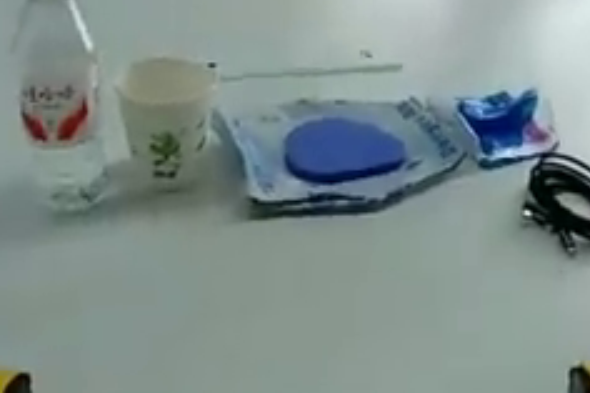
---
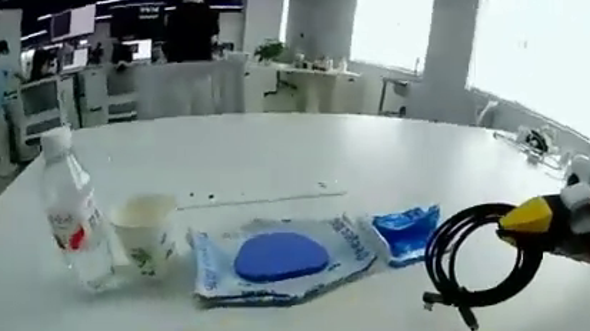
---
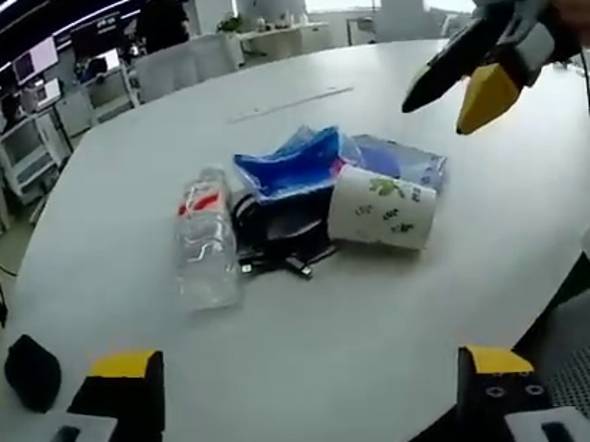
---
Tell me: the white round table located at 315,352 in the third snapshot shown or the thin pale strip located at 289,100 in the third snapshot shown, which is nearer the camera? The nearer to the camera, of the white round table located at 315,352 in the third snapshot shown and the thin pale strip located at 289,100 in the third snapshot shown, is the white round table.
